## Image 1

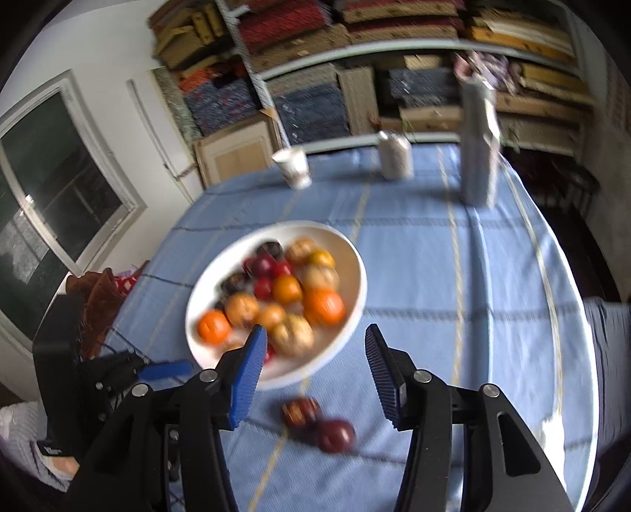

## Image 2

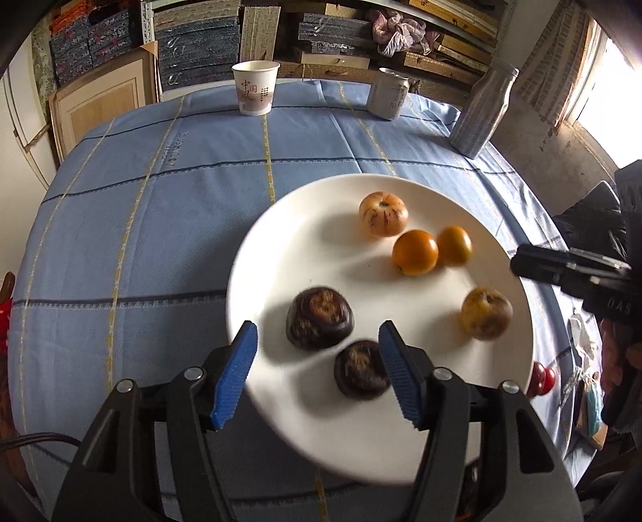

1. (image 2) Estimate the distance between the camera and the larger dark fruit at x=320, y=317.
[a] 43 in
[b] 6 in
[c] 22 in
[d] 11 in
b
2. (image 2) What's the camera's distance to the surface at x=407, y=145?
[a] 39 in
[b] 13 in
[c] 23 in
b
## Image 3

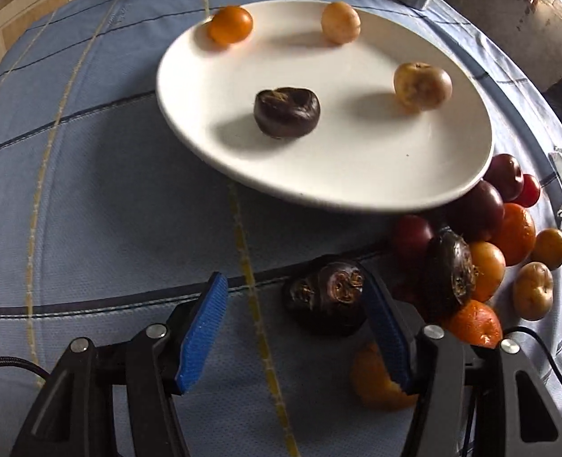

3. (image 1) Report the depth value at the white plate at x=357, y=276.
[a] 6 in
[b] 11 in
b
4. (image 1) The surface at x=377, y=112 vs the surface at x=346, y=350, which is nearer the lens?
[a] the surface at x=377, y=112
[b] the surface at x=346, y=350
b
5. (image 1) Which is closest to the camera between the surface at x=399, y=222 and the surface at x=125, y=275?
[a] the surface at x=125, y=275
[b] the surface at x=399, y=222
b
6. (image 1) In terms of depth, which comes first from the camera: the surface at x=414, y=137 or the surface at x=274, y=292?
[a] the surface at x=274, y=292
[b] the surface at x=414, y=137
a
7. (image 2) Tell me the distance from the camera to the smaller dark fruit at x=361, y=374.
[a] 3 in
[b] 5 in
b
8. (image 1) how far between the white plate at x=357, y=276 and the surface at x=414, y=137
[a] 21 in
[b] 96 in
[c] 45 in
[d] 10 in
c
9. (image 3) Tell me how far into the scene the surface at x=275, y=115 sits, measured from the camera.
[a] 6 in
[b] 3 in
a
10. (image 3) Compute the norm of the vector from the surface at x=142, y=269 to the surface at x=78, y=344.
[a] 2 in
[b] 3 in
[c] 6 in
b
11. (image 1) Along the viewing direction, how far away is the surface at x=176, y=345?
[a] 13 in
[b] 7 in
a
